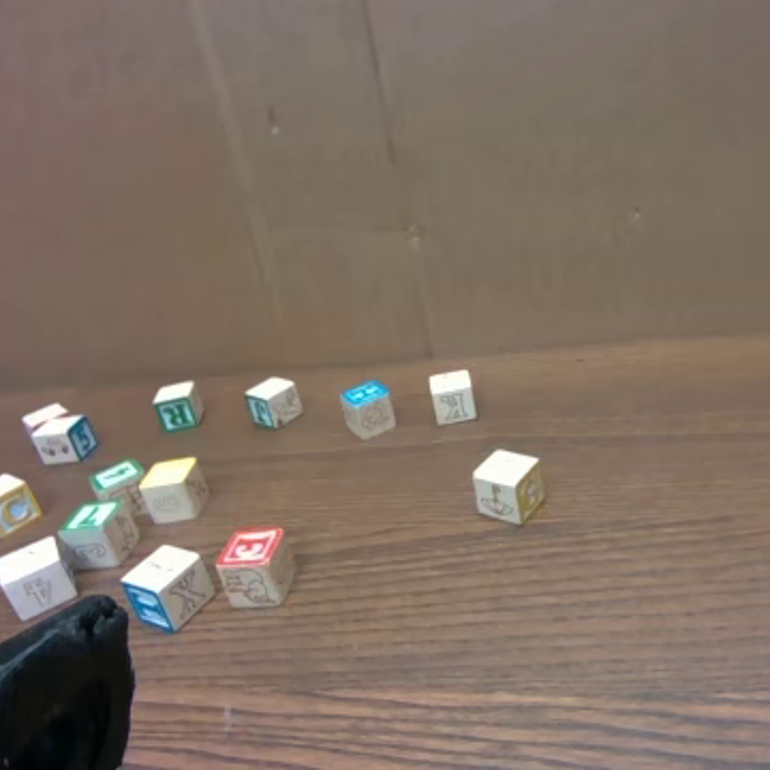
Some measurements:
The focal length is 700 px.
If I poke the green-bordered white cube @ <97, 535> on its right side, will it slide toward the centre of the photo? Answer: no
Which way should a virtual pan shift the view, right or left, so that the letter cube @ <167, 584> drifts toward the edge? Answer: right
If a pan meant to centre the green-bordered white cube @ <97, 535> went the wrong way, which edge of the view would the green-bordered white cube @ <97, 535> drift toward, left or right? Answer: left
